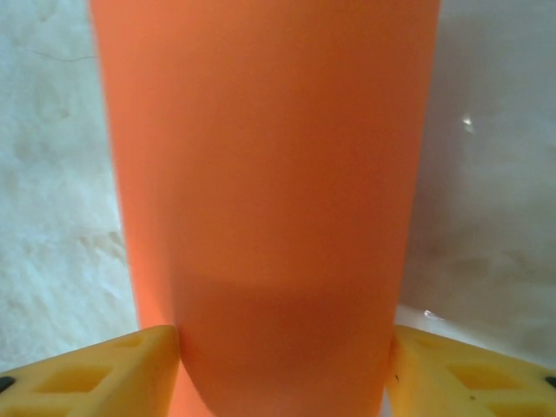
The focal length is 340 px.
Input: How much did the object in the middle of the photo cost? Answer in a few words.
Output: Can't tell from the photo
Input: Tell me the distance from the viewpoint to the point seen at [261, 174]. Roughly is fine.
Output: Maybe 3 inches.
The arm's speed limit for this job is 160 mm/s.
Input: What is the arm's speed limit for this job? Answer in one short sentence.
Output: The arm's speed limit is 160 mm/s.
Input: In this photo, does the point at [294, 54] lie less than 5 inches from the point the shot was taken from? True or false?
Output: true
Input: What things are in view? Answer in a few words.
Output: Orange object, two yellow gripper fingers, pale surface
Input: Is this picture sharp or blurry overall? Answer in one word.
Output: Blurry
